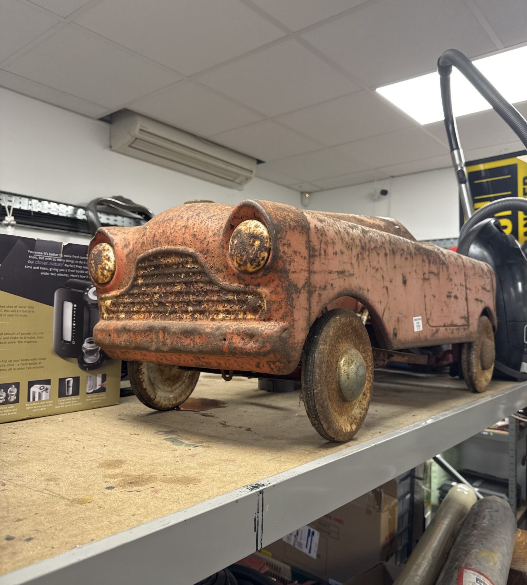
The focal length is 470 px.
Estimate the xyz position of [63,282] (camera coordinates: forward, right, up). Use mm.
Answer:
(1284, -546, 27)

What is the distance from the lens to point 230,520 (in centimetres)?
67

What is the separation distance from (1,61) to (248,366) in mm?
2932

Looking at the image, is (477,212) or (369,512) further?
(477,212)

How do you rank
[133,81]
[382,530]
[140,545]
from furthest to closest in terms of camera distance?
[133,81] → [382,530] → [140,545]

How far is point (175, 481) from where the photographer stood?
0.76 m

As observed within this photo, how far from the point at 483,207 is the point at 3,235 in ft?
6.45

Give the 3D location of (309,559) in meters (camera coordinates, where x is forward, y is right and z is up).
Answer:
(1.83, 0.18, -1.04)

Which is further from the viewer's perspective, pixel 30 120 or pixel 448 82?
pixel 30 120

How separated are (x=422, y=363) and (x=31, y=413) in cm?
134

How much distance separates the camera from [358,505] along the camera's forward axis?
1803 millimetres

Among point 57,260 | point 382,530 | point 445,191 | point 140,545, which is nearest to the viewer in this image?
point 140,545

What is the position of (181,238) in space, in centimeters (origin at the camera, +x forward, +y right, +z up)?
(104, -18, 12)

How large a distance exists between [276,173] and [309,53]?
2.35 metres

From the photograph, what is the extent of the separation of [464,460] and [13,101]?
13.1 ft

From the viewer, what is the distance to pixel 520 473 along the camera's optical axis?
2.34 meters

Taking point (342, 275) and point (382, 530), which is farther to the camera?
point (382, 530)

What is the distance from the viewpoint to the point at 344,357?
101 centimetres

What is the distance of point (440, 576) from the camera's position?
1.40 meters

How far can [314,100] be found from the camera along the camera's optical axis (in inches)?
133

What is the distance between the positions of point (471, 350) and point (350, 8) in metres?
1.78

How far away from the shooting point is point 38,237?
3.43 metres

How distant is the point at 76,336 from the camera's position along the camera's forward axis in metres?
1.29
